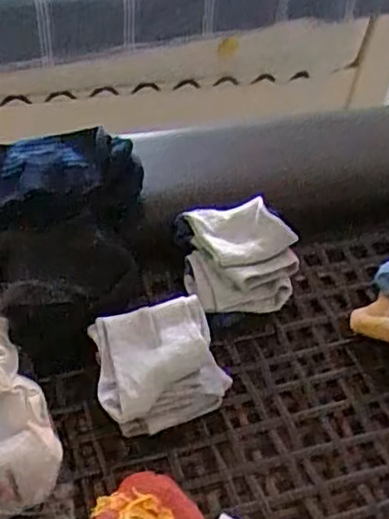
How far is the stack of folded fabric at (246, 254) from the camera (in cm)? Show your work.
Edges: (178, 236), (298, 236)
Real size: about 11.4 cm
Size in the image = 298 - 178 = 120 px
Focal length: about 670 px
Distance from the camera = focal length * real size / size in the image = 670 * 11.4 / 120 = 63.6 cm
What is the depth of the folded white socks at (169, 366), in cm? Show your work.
Edges: (96, 394), (212, 352)
Real size: about 10.3 cm
Size in the image = sqrt((212 - 96)^2 + (394 - 352)^2) = 123 px
Distance from the camera = focal length * real size / size in the image = 670 * 10.3 / 123 = 56.1 cm
